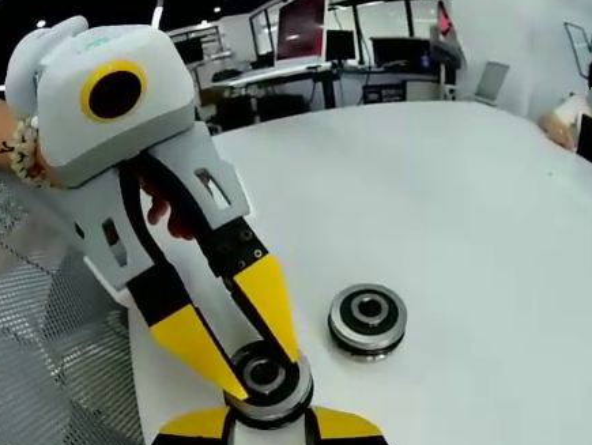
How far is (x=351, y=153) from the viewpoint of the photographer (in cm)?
39.8

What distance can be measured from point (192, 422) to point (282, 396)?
4.5cm

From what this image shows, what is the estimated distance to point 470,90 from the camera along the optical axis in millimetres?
1896

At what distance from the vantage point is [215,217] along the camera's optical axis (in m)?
0.13

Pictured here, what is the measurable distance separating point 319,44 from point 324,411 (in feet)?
2.44

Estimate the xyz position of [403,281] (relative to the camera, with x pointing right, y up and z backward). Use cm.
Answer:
(7.4, -3.8, -18.4)

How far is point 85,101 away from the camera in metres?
0.09

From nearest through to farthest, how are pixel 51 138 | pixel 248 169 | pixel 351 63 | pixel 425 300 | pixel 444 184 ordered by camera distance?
pixel 51 138 < pixel 425 300 < pixel 444 184 < pixel 248 169 < pixel 351 63

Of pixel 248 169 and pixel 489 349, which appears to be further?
pixel 248 169

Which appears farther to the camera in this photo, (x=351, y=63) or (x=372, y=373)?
(x=351, y=63)

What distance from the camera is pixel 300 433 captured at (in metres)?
0.11

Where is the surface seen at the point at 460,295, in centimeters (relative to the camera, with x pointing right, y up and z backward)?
(11.2, -4.5, -16.7)

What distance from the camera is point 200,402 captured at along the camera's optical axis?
12.1 cm

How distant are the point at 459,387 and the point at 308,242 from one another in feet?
0.50

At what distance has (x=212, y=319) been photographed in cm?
16.9

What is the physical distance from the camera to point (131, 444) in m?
0.10

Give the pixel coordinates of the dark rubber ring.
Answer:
(301, 398)

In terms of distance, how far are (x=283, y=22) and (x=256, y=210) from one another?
0.82 metres
